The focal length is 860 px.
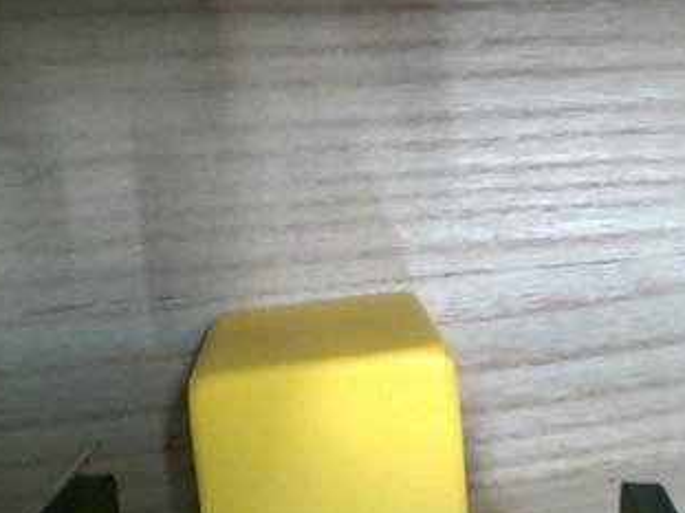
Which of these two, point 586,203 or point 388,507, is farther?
point 586,203

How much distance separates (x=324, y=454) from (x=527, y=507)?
0.224 ft

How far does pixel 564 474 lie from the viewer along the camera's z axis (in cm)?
21.6

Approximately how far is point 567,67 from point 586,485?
0.341 ft

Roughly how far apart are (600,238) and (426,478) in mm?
78

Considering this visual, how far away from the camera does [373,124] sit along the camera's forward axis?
0.649 ft

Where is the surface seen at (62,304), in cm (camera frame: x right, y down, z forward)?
(-6.3, 1.1, 20.2)

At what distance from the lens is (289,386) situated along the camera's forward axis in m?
0.161

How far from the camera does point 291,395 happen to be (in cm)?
16.1

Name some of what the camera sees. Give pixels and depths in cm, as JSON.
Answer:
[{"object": "yellow block", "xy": [331, 454], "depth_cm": 16.3}]

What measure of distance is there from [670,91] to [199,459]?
0.138m

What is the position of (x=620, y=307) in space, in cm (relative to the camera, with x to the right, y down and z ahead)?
(7.0, 1.3, 21.0)

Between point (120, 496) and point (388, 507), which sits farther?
point (120, 496)

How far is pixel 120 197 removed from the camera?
0.198 metres

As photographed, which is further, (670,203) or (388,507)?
(670,203)

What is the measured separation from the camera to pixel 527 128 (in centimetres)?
20.0

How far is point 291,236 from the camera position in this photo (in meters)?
0.201

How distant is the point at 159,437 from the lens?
0.681 feet
